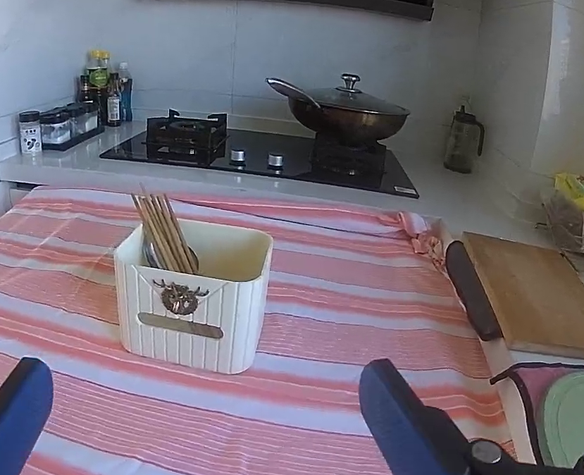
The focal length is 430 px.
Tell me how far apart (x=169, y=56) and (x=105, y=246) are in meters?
0.885

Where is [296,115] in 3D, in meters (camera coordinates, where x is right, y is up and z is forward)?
(0.017, 0.306, 1.064)

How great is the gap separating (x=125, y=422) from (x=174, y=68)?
122.7 cm

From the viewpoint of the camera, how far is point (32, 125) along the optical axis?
899 mm

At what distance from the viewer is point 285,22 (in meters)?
1.250

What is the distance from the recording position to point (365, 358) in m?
0.519

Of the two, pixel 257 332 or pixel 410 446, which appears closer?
pixel 410 446

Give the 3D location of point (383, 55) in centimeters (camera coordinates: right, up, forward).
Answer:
(31.0, 56.7, 126.9)

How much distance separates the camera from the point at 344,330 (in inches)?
22.29

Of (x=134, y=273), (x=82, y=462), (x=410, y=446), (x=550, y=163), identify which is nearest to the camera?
(x=410, y=446)

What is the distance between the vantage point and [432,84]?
4.219 feet

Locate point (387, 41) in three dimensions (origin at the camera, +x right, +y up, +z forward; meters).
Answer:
(0.323, 0.609, 1.251)

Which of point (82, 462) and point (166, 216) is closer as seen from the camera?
point (82, 462)

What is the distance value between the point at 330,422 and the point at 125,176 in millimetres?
670

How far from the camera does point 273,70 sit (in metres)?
1.315

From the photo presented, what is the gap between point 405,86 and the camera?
130.0 centimetres

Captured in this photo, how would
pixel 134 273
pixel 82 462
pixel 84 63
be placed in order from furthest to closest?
pixel 84 63 → pixel 134 273 → pixel 82 462

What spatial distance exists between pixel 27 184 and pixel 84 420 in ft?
2.578

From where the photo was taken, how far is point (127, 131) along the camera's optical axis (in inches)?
48.27

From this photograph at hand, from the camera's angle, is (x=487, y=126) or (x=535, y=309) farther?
(x=487, y=126)

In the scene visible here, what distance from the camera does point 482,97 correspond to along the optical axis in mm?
1183

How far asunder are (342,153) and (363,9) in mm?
534

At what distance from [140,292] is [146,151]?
677 millimetres
